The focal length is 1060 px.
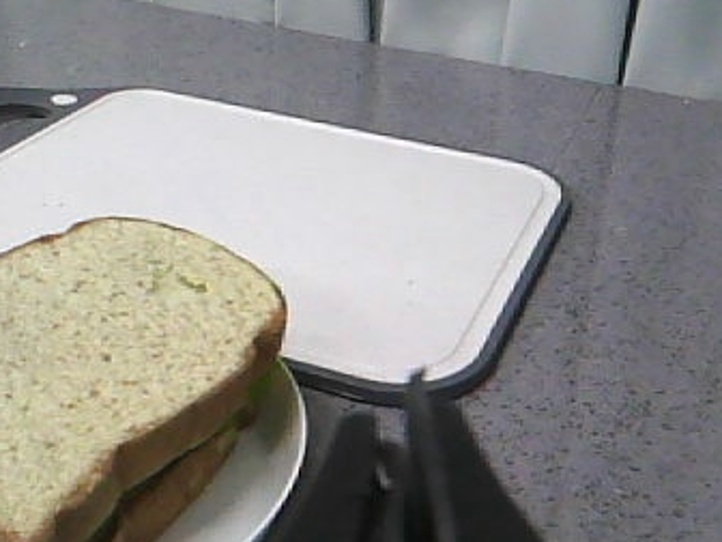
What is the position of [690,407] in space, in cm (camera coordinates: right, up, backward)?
(13.5, -5.6, -43.8)

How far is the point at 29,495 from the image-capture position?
0.983 ft

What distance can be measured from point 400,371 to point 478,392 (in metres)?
0.033

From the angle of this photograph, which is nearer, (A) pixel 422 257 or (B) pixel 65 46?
(A) pixel 422 257

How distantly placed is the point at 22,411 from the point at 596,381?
0.776ft

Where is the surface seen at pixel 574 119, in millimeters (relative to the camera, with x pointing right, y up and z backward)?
(144, 102, -707)

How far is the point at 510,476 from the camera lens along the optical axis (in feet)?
1.299

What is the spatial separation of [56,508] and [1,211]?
0.277 m

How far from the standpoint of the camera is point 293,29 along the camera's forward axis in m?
0.842

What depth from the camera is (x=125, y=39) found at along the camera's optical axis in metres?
0.795

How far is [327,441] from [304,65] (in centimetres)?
42.2

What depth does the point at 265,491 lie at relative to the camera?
36.1cm

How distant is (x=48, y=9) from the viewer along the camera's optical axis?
0.846 m

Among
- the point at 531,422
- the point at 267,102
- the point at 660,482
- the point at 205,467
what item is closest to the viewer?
the point at 205,467

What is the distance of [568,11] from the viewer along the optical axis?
2.484 ft

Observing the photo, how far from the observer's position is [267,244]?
1.718 ft

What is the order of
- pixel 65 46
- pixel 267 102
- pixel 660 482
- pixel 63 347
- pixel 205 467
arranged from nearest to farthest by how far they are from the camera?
1. pixel 63 347
2. pixel 205 467
3. pixel 660 482
4. pixel 267 102
5. pixel 65 46

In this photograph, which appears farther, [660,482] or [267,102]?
[267,102]

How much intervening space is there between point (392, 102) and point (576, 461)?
0.367 m

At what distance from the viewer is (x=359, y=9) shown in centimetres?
81.6

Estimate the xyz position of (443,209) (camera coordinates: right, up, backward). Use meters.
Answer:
(0.044, 0.033, -0.564)

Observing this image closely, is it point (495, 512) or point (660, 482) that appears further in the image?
point (660, 482)

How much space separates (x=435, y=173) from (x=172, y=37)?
0.988 feet
